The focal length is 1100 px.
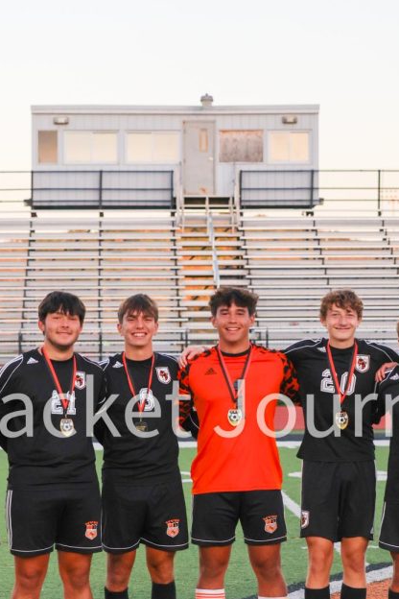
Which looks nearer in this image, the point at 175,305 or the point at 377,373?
the point at 377,373

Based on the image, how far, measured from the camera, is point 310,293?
2420 centimetres

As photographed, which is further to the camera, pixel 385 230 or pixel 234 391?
pixel 385 230

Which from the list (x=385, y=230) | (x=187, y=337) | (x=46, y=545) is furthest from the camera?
(x=385, y=230)

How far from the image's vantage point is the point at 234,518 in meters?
5.11

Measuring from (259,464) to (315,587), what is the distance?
2.16ft

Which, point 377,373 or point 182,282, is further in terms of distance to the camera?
point 182,282

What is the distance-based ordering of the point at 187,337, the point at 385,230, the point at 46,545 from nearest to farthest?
1. the point at 46,545
2. the point at 187,337
3. the point at 385,230

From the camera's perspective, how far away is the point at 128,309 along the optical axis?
5011 mm

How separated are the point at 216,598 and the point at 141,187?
24329 millimetres

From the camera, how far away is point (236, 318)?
509cm

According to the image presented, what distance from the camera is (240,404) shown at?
5101 millimetres

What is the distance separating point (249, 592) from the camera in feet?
21.9

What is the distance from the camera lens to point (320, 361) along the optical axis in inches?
209

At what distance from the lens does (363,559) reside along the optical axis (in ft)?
17.0

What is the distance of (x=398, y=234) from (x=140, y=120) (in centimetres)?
754

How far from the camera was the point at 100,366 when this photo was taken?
17.1 feet

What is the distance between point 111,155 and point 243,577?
23.0 m

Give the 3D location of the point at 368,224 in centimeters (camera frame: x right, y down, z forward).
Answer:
(412, -182, 2712)

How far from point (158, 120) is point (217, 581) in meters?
25.1

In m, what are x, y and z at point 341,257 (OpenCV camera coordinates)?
(3.31, -0.96, 25.80)

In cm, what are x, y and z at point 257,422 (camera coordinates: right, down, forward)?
(27, 57, 511)

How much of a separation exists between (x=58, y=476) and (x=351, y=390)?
144cm
